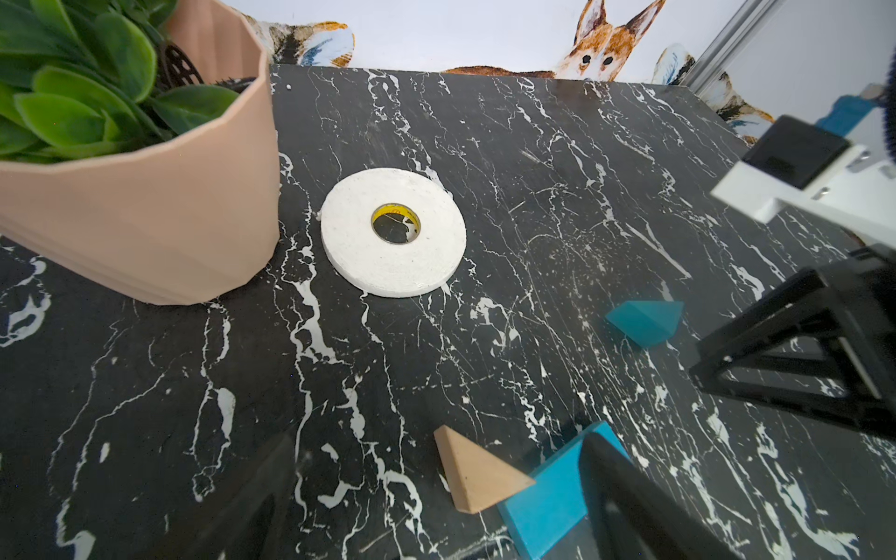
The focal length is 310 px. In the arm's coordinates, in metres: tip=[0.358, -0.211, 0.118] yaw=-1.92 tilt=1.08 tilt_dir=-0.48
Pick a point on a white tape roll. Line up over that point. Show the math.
White tape roll: at (390, 269)
Going straight down, the gripper lands at: (394, 475)
Gap right in the picture ≈ -0.014 m
Gap up in the picture ≈ 0.125 m
Picture right, in the arm's axes = (cos(yaw), sin(yaw)) = (cos(-1.92), sin(-1.92)) = (-0.342, -0.940)
Picture up, in the arm's axes = (-sin(yaw), cos(yaw)) = (0.940, -0.342)
Move = gap right × picture right + gap up × picture up = -0.014 × (-0.342, -0.940) + 0.125 × (0.940, -0.342) = (0.122, -0.030) m
New position = tip + move = (0.358, -0.211) + (0.122, -0.030) = (0.480, -0.241) m
Distance to move = √(0.122² + (-0.030)²) = 0.126 m
Lined up before moving (within 0.02 m)? 0.126 ≥ 0.02, so no
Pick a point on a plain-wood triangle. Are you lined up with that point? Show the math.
Plain-wood triangle: at (483, 481)
Going straight down, the gripper lands at: (394, 475)
Gap right in the picture ≈ 0.044 m
Gap up in the picture ≈ -0.003 m
Picture right, in the arm's axes = (cos(yaw), sin(yaw)) = (cos(-1.92), sin(-1.92)) = (-0.342, -0.940)
Picture up, in the arm's axes = (-sin(yaw), cos(yaw)) = (0.940, -0.342)
Move = gap right × picture right + gap up × picture up = 0.044 × (-0.342, -0.940) + (-0.003) × (0.940, -0.342) = (-0.018, -0.040) m
New position = tip + move = (0.358, -0.211) + (-0.018, -0.040) = (0.340, -0.251) m
Distance to move = √((-0.018)² + (-0.040)²) = 0.044 m
Lined up (within 0.02 m)? 0.044 ≥ 0.02, so no
